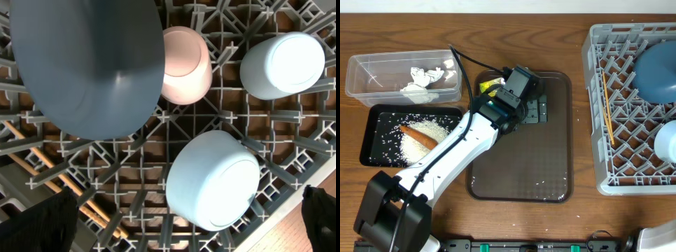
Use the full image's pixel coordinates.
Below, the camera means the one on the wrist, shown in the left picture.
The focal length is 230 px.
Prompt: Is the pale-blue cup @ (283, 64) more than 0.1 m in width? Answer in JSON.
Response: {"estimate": false}

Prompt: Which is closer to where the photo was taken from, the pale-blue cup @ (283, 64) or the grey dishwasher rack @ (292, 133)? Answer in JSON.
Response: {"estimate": "pale-blue cup"}

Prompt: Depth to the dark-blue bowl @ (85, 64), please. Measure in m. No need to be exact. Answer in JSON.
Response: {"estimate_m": 0.20}

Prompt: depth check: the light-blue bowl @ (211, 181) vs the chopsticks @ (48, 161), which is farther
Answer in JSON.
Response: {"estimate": "chopsticks"}

